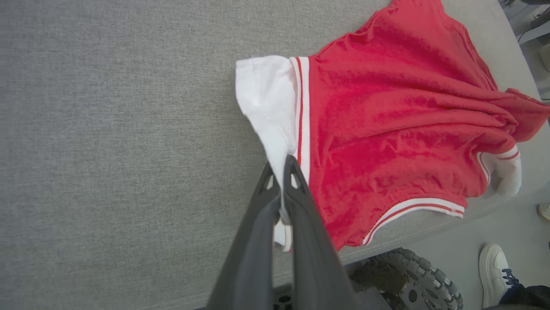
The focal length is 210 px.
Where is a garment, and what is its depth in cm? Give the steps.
Pixel: (388, 112)
Opposite edges: (363, 26), (435, 210)
Span in pixels = √((435 - 363)² + (210 - 26)²) = 198 px
Physical span ≈ 21.6 cm
Depth = focal length × physical span / span in pixels = 210 × 21.6 / 198 = 22.9 cm
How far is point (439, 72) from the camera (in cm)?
26.0
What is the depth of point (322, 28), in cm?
21.1
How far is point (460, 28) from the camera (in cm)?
30.0
